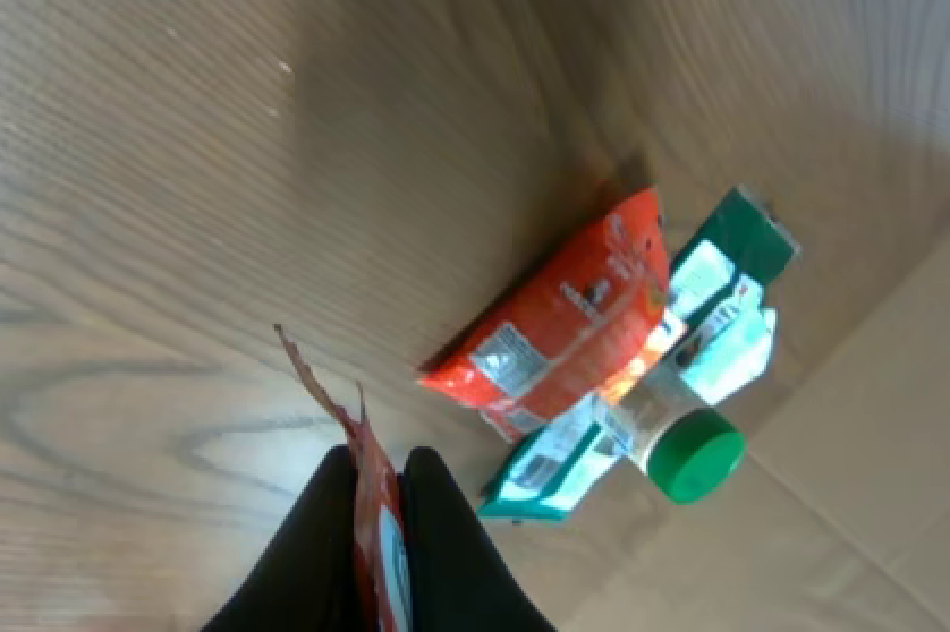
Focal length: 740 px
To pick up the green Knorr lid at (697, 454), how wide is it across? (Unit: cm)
6.3
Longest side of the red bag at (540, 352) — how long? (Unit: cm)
14.4
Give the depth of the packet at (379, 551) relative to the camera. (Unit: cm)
7.4
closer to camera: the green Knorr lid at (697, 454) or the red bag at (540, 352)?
red bag
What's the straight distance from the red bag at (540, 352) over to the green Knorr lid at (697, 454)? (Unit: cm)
15.6
